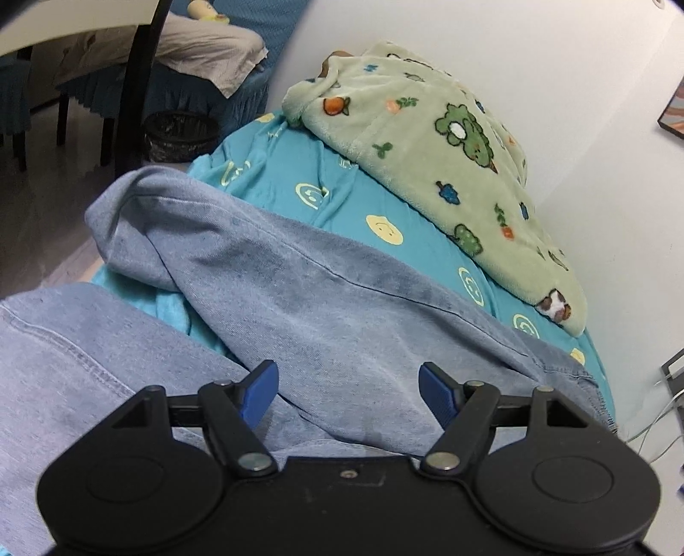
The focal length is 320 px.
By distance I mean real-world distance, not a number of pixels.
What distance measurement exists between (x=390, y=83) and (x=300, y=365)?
26.36 inches

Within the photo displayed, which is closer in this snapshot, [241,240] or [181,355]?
[181,355]

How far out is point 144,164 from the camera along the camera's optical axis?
2.056 ft

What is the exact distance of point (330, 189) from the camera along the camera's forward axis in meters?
0.497

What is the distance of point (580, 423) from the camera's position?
0.067m

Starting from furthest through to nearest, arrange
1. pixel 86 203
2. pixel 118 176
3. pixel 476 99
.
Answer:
pixel 476 99
pixel 86 203
pixel 118 176

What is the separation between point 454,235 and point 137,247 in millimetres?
526

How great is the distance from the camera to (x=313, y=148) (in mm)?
569

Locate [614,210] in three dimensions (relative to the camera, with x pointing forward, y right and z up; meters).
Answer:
(0.786, 0.909, 0.284)

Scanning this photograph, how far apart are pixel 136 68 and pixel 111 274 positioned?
20.69 inches

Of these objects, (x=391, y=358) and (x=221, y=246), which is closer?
(x=221, y=246)

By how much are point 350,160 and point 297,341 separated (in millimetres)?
466

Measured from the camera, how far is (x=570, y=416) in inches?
2.85

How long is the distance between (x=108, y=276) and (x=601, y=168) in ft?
4.710

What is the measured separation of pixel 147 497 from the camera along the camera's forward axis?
41 millimetres

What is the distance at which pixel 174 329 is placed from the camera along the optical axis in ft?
0.654

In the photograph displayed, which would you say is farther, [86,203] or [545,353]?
[86,203]

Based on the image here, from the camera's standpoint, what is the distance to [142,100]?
49.1cm

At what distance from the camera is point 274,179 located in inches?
17.24

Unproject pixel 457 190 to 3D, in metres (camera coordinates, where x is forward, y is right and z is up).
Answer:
(0.595, 0.218, 0.207)

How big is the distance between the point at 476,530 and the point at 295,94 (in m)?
0.671

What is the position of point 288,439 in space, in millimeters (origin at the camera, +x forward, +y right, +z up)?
(195, -41, -98)

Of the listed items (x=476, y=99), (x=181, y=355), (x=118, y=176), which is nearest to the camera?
(x=181, y=355)
